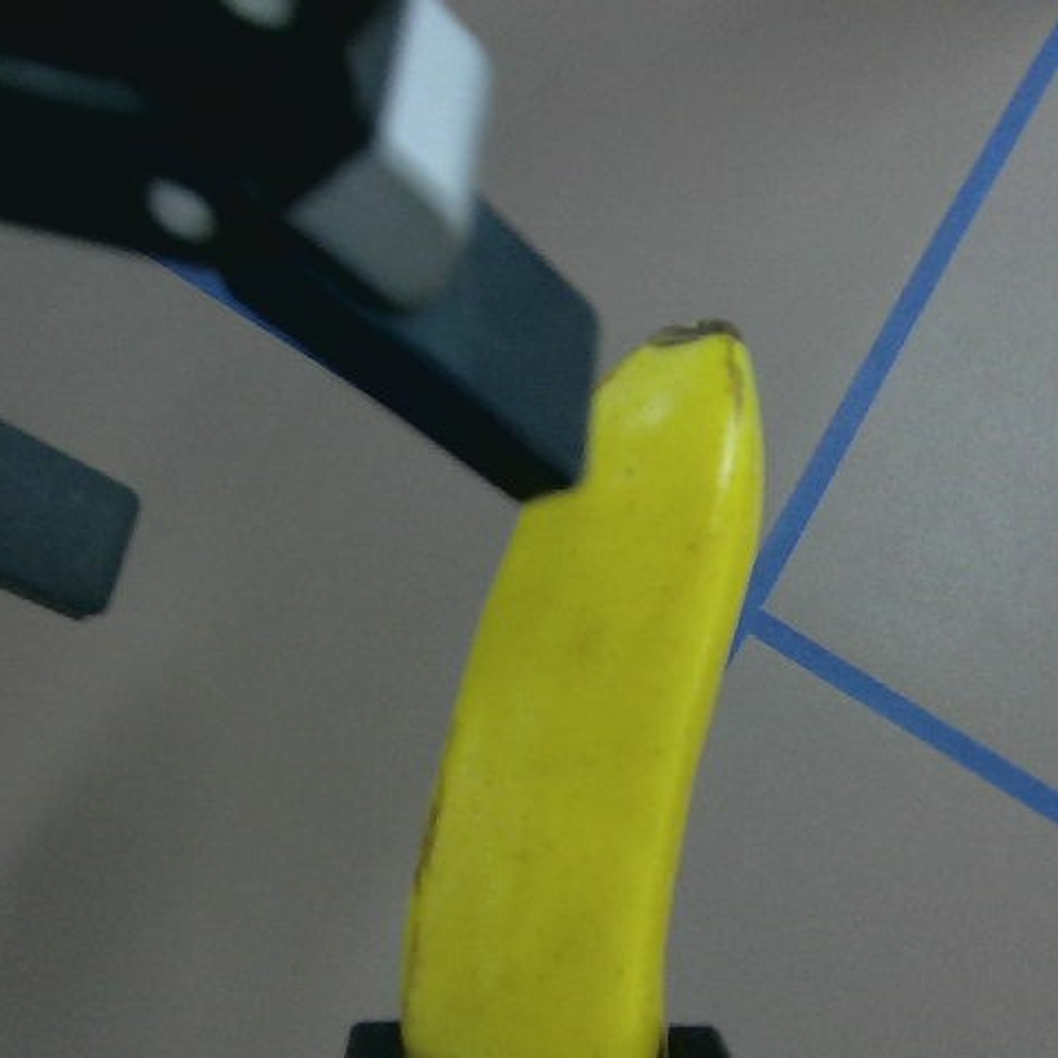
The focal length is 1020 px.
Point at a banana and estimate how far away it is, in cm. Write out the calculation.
Pixel: (549, 854)
Opposite edges: (466, 671), (709, 718)
Apparent size = sqrt((709 - 466)**2 + (718 - 671)**2) = 248 px
Physical size ~ 3.1 cm
Distance = focal length * physical size / apparent size = 1020 * 3.1 / 248 = 12.8 cm
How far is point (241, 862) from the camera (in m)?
0.331
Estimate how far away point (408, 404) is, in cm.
8.5
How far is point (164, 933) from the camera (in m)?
0.325
